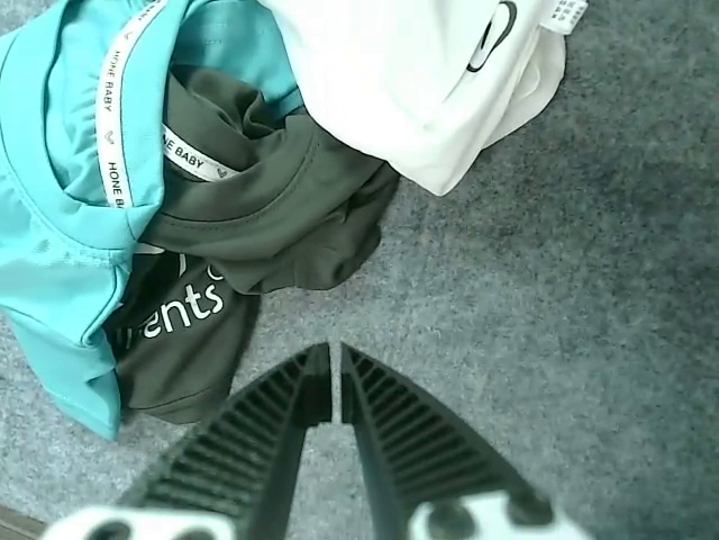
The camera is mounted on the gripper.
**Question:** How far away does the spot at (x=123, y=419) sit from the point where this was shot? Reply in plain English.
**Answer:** In this image, the depth of the spot at (x=123, y=419) is roughly 29.1 cm.

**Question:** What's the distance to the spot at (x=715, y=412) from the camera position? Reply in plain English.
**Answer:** The spot at (x=715, y=412) has a depth from the camera of 24.4 cm.

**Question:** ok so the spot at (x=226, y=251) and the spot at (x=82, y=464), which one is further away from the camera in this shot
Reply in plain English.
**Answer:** Of the spot at (x=226, y=251) and the spot at (x=82, y=464), the one farther from the camera is the spot at (x=82, y=464).

